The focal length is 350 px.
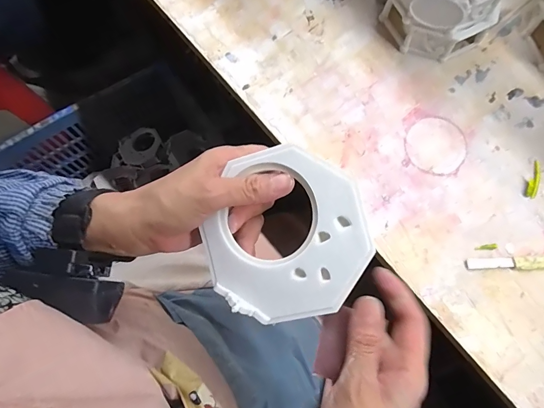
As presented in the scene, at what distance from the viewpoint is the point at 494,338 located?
1.018 ft

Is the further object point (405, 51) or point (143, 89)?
point (143, 89)

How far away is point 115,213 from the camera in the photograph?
0.244 m

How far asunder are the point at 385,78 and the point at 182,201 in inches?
10.95

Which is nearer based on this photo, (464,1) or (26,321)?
(26,321)

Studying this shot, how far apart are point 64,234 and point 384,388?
9.34 inches

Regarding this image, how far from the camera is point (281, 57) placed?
1.328 ft

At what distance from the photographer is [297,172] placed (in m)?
0.243

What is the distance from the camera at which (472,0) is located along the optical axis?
0.333m

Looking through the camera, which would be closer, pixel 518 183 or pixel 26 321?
pixel 26 321

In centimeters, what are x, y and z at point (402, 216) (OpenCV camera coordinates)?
(12.9, 1.3, 34.6)

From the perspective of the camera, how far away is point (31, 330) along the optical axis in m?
0.197

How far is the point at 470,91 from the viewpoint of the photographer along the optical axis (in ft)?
1.277

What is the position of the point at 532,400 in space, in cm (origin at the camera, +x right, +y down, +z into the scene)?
(23.0, 17.3, 29.2)

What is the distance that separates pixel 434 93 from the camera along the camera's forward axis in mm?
387

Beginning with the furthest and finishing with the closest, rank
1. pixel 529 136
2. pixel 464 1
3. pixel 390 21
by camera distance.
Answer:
pixel 390 21, pixel 529 136, pixel 464 1

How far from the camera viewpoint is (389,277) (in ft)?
0.848

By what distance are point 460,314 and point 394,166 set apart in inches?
6.13

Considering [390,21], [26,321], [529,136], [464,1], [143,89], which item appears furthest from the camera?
[143,89]

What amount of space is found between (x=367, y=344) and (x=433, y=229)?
0.171 m

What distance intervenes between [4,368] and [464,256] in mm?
358

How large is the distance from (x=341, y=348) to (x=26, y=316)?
0.637ft

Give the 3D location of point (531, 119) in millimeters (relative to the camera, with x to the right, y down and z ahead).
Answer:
(276, -89, 375)
